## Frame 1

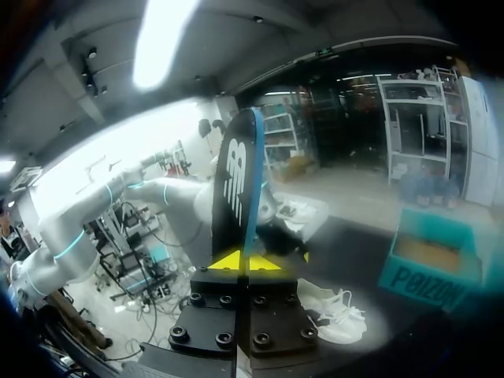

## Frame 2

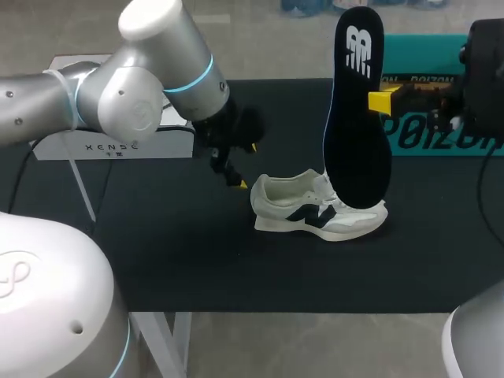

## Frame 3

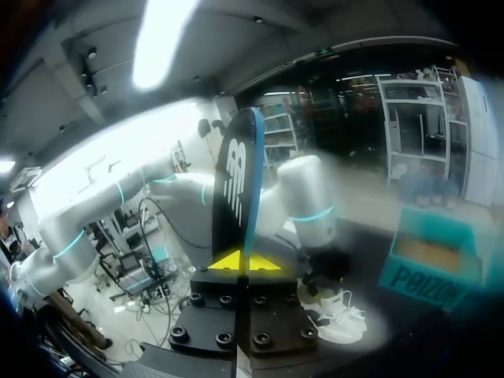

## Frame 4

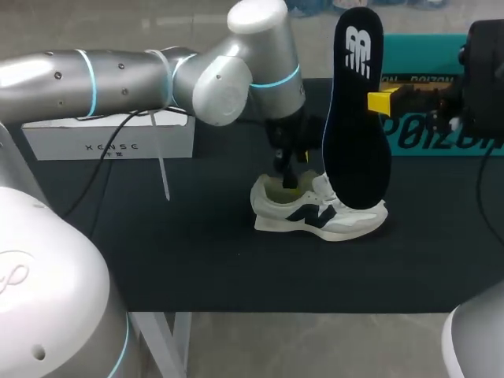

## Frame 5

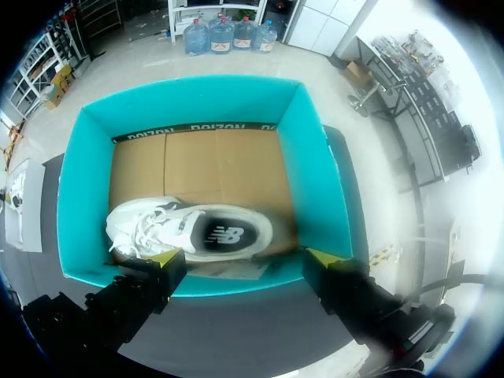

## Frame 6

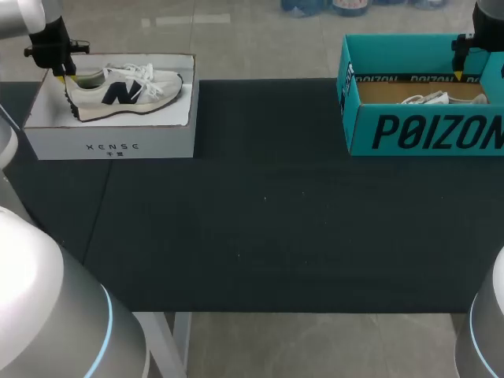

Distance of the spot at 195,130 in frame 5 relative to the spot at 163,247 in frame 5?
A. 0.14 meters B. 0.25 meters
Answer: B
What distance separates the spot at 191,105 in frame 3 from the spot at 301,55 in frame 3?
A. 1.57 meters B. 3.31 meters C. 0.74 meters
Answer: B
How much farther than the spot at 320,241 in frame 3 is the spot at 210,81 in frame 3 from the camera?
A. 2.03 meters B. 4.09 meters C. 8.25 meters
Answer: B
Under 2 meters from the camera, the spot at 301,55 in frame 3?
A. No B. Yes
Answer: A
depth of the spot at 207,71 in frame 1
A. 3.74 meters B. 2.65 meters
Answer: A
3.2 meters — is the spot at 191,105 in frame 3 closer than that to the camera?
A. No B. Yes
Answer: A
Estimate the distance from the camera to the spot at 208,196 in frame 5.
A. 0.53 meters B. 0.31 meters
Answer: B
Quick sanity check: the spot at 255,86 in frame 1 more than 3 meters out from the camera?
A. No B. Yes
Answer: B
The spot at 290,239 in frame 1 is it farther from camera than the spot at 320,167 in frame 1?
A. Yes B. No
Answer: B
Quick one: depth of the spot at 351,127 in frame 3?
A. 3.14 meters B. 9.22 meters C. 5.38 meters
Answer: A
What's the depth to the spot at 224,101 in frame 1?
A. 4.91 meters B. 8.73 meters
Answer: A
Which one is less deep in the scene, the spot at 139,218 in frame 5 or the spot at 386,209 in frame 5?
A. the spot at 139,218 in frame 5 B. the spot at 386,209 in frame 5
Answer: A
